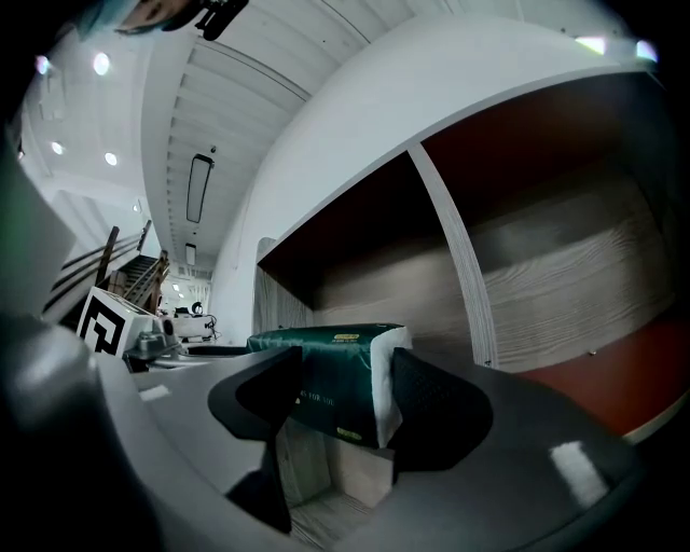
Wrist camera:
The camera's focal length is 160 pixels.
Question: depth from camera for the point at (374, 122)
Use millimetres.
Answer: 342 mm

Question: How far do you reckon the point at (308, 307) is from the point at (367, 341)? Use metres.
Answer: 0.284 m

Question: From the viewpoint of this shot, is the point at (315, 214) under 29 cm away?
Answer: yes

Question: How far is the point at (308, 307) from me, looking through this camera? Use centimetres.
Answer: 35.0 cm

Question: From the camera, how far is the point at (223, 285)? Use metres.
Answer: 1.563 m

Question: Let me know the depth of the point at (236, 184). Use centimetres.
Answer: 176.4 cm

